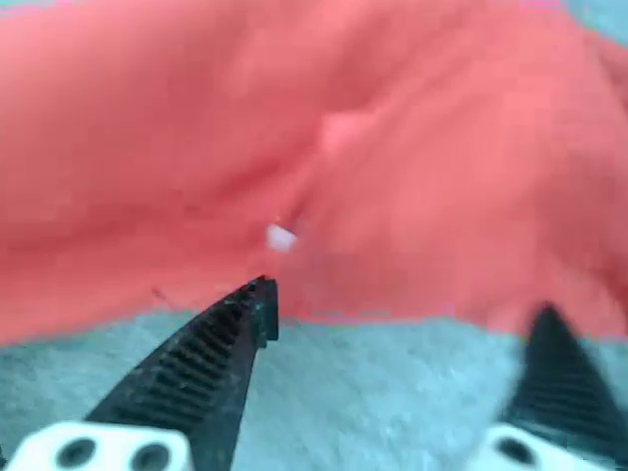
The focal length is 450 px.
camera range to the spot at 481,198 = 15 cm
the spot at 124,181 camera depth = 14 cm
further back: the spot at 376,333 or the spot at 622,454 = The spot at 376,333
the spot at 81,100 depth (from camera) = 13 cm
